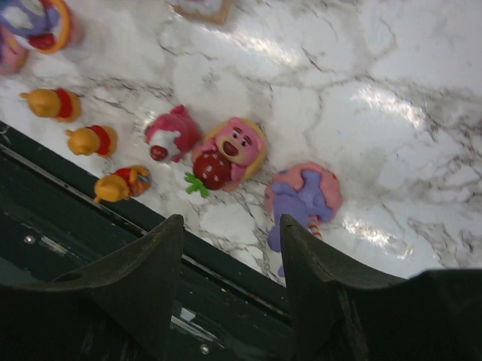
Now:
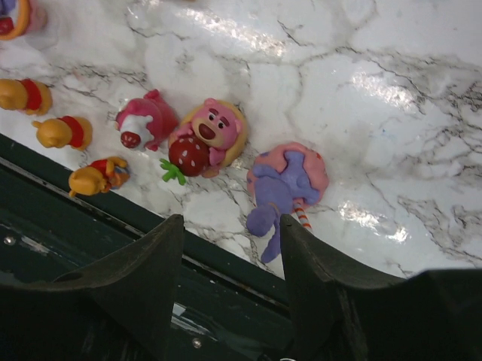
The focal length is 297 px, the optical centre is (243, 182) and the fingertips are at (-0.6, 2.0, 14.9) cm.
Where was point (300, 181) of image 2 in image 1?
[316, 200]
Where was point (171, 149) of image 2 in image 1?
[196, 163]
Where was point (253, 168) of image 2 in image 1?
[271, 185]
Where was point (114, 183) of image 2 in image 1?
[136, 191]
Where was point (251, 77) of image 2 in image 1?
[273, 98]
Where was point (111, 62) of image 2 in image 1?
[140, 76]
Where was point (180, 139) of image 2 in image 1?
[204, 154]
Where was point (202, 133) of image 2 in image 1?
[225, 150]
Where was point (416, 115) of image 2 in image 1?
[428, 143]
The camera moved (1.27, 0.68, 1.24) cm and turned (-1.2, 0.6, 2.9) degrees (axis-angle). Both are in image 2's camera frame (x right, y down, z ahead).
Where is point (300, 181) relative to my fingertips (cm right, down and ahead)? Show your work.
In image 1: (316, 200)
Lens distortion: small
Without the rotation = (316, 200) rotated by (1.2, -0.6, -2.9) degrees = (313, 190)
Disparity in x = 313 − 300 = 13 px
Pixels from centre = 313 − 243 = 70 px
Depth = (focal length × move right − pixels from centre × move ahead) / disparity = (297 × 1.27 − 70 × 1.24) / 13 = (377.19 − 86.8) / 13 = 290.39 / 13 = 22.3 cm
Right of the camera = (x − centre x) × depth / focal length = (300 − 243) × 22.3 / 297 = 4.3 cm
Down from the camera = (y − centre y) × depth / focal length = (181 − 182) × 22.3 / 297 = -0.1 cm
From the fingertips = (right, down, depth) − fingertips = (4.3, -0.1, 22.3) − (-0.6, 2.0, 14.9) = (4.9, -2.1, 7.4) cm
Would closing now pinch that exact spot? no
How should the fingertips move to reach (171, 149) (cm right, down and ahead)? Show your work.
In image 1: (196, 163)
Lens distortion: small
Without the rotation = (196, 163) rotated by (1.2, -0.6, -2.9) degrees = (192, 159)
Disparity in x = 192 − 171 = 21 px
Pixels from centre = 192 − 243 = -51 px
Depth = (focal length × move right − pixels from centre × move ahead) / disparity = (297 × 1.27 − (-51) × 1.24) / 21 = (377.19 − (-63.24)) / 21 = 440.43 / 21 = 21.0 cm
Right of the camera = (x − centre x) × depth / focal length = (171 − 243) × 21.0 / 297 = -5.1 cm
Down from the camera = (y − centre y) × depth / focal length = (149 − 182) × 21.0 / 297 = -2.3 cm
From the fingertips = (right, down, depth) − fingertips = (-5.1, -2.3, 21.0) − (-0.6, 2.0, 14.9) = (-4.5, -4.3, 6.1) cm
Would closing now pinch that exact spot? no
